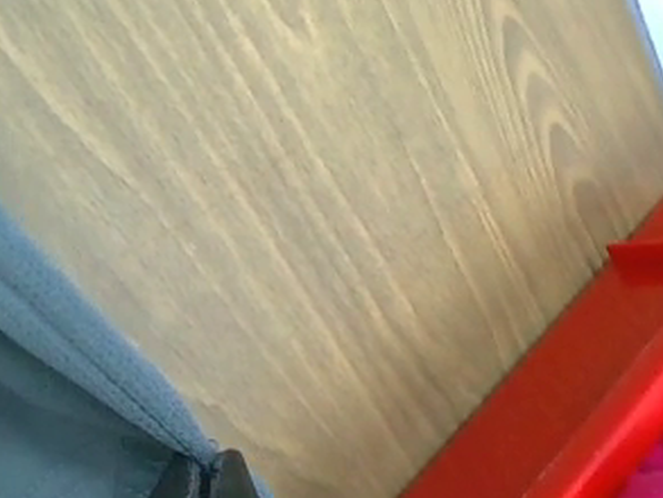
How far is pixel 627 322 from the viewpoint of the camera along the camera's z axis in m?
0.299

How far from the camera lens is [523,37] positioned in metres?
0.326

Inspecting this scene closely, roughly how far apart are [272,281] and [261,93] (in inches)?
2.14

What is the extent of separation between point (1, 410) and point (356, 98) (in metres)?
0.145

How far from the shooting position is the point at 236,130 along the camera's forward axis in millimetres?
258

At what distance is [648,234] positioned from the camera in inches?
13.65

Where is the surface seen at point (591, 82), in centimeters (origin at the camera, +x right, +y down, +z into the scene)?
(9.5, -6.0, 34.6)

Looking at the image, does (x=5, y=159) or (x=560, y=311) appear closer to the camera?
(x=5, y=159)

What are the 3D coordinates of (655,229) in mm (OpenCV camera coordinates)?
(120, -6, 348)

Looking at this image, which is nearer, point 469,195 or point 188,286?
point 188,286

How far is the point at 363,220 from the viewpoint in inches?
11.15

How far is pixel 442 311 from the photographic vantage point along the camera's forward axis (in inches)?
11.86

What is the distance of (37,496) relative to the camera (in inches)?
8.15

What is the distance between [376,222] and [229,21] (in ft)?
0.250

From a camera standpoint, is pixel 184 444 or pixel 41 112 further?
pixel 41 112

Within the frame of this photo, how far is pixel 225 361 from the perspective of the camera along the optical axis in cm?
25.2

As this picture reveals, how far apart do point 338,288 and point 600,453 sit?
0.091m

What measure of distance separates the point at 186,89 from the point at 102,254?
52mm

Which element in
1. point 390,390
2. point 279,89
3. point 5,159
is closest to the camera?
point 5,159

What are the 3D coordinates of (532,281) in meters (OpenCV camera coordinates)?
(0.071, 0.012, 0.326)

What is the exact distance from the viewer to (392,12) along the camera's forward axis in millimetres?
292

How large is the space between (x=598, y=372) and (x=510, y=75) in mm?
107

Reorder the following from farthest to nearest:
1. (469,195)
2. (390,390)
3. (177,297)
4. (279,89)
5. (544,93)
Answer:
(544,93) > (469,195) > (390,390) > (279,89) > (177,297)
